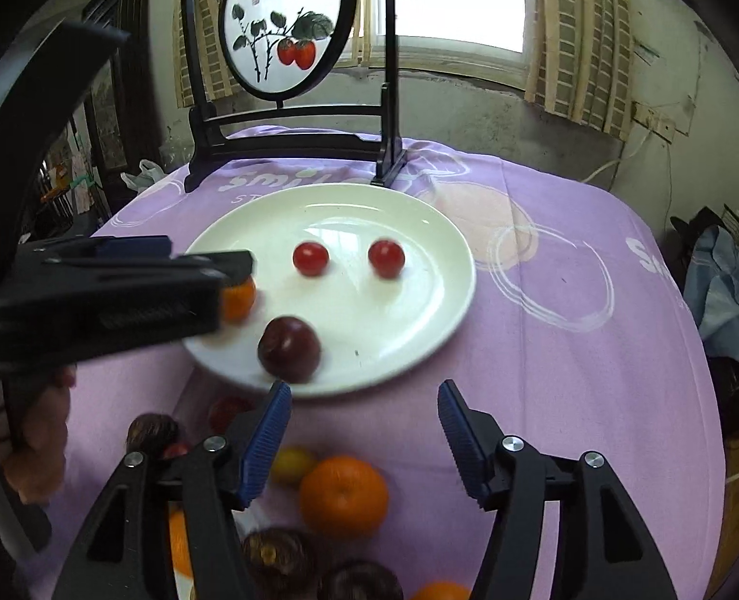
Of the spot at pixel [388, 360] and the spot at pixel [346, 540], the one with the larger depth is the spot at pixel [388, 360].
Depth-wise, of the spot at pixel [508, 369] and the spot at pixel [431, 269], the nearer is the spot at pixel [508, 369].
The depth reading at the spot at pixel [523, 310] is 22.7 cm.
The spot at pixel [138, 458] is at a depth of 5.8 cm.
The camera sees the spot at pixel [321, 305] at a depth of 23.5 cm.
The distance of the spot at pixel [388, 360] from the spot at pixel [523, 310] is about 12.9 cm.
